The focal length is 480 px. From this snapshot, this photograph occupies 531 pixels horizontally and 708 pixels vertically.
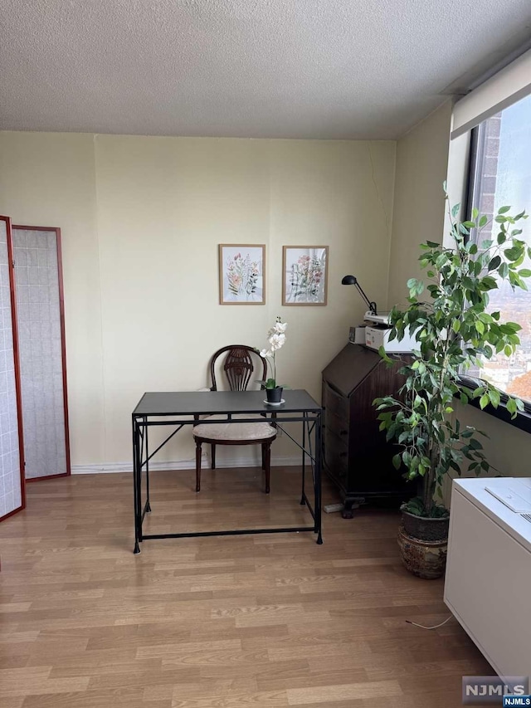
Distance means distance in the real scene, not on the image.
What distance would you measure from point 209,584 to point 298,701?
78cm

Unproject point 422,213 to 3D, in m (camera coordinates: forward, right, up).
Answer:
(3.21, 1.06, 0.94)

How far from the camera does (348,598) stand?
2270mm

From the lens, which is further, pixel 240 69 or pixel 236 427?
pixel 236 427

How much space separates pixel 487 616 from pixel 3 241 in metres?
3.21

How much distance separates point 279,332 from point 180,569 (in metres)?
1.40

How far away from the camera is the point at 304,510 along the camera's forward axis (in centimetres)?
317

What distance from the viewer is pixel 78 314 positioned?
365cm

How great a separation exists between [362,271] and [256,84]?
168 centimetres

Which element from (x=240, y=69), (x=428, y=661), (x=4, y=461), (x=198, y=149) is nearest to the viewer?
(x=428, y=661)

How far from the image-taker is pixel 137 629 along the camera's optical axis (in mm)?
2061

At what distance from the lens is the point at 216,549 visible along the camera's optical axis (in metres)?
2.70

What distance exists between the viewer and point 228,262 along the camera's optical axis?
373cm

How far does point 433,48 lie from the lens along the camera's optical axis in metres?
2.26

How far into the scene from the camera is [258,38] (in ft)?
7.10

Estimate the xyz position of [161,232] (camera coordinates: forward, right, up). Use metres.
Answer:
(3.65, -0.80, 0.93)

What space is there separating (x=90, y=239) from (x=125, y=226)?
11.2 inches

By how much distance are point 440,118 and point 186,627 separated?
3159mm

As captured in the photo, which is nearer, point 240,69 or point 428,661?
point 428,661

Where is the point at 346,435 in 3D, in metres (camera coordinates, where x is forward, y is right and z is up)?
(3.06, 0.52, -0.52)

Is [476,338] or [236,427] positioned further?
[236,427]

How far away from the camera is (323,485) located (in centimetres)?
362

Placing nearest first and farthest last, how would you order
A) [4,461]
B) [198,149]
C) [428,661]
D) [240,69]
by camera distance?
[428,661], [240,69], [4,461], [198,149]
